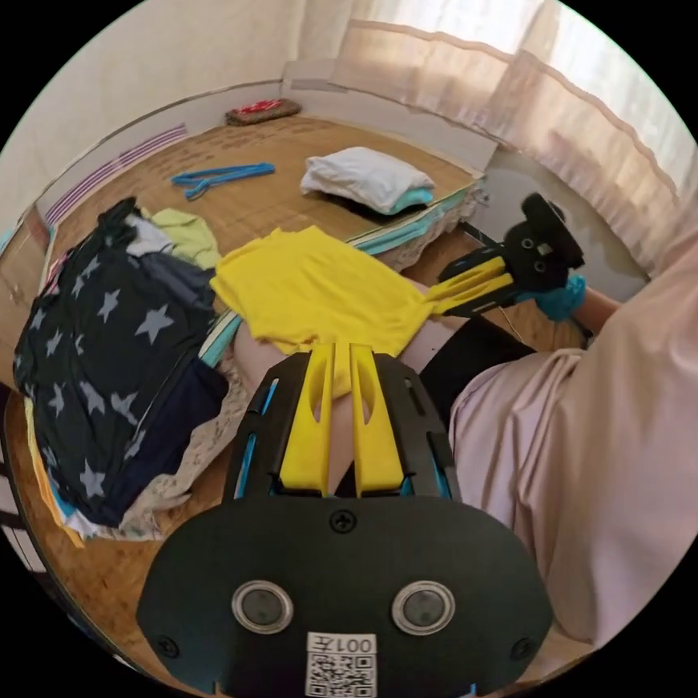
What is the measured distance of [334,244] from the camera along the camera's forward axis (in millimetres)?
440

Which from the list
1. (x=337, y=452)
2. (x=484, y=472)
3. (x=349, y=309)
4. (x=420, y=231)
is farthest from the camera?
(x=420, y=231)

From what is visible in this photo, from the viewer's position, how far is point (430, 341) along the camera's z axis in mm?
344

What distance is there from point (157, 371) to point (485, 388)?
20.32 inches

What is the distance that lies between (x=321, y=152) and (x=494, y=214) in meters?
1.334

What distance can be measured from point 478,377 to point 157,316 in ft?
1.818

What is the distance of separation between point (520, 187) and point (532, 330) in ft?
3.377

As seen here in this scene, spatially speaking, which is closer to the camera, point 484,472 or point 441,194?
point 484,472

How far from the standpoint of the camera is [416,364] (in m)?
0.352

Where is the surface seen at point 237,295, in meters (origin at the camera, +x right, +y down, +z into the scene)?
(-0.188, -0.090, 0.348)

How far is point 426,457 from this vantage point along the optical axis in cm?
6.7

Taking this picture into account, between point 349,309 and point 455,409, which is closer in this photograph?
point 455,409

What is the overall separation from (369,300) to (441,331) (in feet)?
0.412

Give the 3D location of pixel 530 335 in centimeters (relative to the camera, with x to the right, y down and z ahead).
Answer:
(125.6, -9.5, 126.6)

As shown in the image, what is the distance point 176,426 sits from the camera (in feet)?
1.062

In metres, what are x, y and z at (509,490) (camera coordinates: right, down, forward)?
(0.146, 0.130, 0.150)

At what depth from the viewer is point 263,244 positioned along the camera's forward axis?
0.448 meters

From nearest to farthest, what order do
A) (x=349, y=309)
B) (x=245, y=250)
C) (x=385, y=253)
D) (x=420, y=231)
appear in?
(x=349, y=309) → (x=245, y=250) → (x=385, y=253) → (x=420, y=231)

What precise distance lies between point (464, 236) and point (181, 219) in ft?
6.368

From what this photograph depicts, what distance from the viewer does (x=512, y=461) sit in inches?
6.48

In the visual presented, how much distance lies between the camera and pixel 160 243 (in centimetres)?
43.4

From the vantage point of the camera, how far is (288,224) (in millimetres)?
541

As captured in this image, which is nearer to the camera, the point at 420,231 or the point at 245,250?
the point at 245,250
